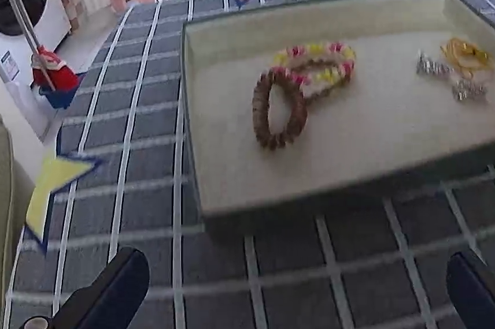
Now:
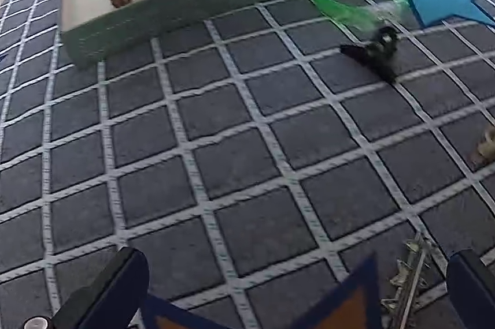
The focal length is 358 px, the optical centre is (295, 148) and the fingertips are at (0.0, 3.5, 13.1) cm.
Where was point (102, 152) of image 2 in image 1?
out of view
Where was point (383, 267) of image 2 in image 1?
out of view
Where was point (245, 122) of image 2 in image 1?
out of view
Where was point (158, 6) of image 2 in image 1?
[334, 194]
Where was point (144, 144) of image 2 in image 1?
out of view
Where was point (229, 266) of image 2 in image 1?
out of view
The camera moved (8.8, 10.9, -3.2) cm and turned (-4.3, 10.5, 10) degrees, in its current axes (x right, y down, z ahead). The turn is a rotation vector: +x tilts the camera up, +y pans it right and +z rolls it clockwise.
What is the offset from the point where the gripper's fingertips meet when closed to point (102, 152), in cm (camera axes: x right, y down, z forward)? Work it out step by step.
In image 1: out of view, so can't triangulate
Depth ≈ 18.1 cm
Right of the camera ≈ -10.9 cm
Down from the camera ≈ 0.2 cm
Offset = (right, down, depth) - fingertips = (-10.9, 0.2, 18.1) - (0.0, 3.5, 13.1) = (-10.9, -3.3, 5.0) cm
Would the fingertips close on that exact spot? no
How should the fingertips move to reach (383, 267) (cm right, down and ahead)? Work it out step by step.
In image 1: out of view, so can't triangulate
Depth ≈ 14.6 cm
Right of the camera ≈ 3.8 cm
Down from the camera ≈ 5.2 cm
Offset = (right, down, depth) - fingertips = (3.8, 5.2, 14.6) - (0.0, 3.5, 13.1) = (3.8, 1.7, 1.5) cm
Would the fingertips close on that exact spot? no
